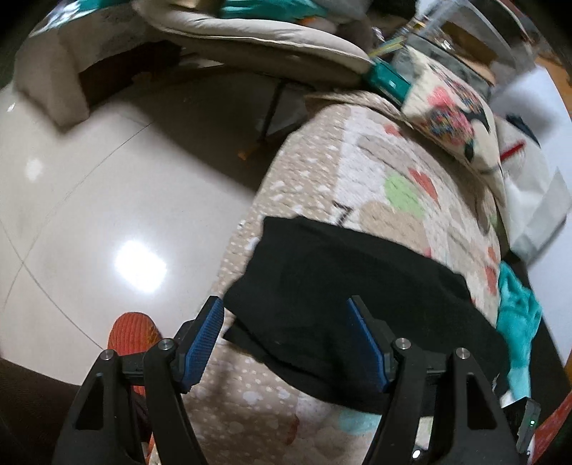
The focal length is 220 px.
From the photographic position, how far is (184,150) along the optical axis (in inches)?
23.13

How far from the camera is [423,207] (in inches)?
12.12

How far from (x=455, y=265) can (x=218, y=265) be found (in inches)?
19.65

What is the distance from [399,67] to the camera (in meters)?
0.461

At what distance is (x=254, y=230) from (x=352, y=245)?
0.326 ft

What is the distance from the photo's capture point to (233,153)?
659mm

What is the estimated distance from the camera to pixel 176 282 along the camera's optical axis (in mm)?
442

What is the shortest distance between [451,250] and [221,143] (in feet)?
2.293

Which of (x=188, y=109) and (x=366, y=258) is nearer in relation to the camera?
(x=366, y=258)

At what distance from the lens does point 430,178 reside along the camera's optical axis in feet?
1.211

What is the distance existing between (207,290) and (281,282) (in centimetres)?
36.1

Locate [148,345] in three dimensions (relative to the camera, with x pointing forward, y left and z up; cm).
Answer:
(30.7, 24.5, -18.8)

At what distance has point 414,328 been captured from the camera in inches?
6.66

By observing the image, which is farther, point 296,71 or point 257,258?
point 296,71

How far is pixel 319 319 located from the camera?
149mm

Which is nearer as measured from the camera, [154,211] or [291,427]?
[291,427]

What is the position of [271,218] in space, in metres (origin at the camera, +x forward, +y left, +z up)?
(0.191, 0.012, 0.019)

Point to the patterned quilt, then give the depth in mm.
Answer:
(375, 179), 274 mm
